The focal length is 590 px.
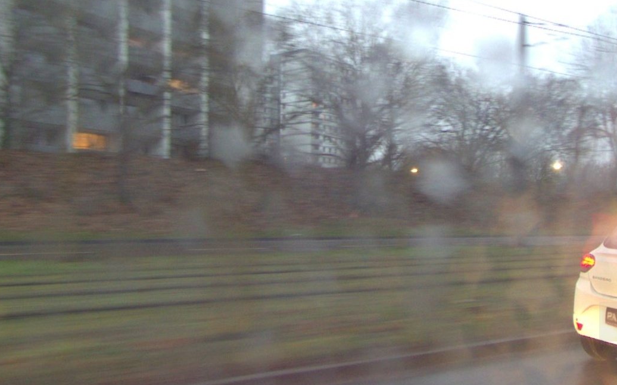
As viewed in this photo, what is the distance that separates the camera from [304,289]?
29.3 ft

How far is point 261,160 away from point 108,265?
21.0 m

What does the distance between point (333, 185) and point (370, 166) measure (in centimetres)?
574

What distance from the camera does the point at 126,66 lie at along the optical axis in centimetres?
2433

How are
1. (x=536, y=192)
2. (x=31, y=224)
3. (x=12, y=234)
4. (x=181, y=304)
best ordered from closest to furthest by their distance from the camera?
(x=181, y=304)
(x=12, y=234)
(x=31, y=224)
(x=536, y=192)

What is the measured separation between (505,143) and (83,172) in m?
32.2

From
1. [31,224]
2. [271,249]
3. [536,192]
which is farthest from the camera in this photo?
[536,192]

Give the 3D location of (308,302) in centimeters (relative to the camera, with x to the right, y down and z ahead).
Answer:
(0, 137, 754)

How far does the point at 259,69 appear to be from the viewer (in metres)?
5.67

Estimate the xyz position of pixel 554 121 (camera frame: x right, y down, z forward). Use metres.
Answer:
(15.93, -4.38, 37.83)

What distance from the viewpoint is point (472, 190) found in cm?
3760

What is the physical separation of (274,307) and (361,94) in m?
30.6

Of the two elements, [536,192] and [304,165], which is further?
[536,192]

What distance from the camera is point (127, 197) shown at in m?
25.1

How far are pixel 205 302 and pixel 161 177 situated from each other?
20933mm

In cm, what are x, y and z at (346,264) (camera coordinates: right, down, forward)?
(83, 150, 1264)

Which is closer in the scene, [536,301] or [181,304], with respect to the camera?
[536,301]

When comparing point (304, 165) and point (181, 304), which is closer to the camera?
point (181, 304)

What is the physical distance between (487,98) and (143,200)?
30822 mm

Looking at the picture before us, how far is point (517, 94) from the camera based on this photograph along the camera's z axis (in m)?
21.5

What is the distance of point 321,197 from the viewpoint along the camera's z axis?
30.8 meters

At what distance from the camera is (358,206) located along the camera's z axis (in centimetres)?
3104

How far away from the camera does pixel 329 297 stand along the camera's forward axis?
8.26 metres
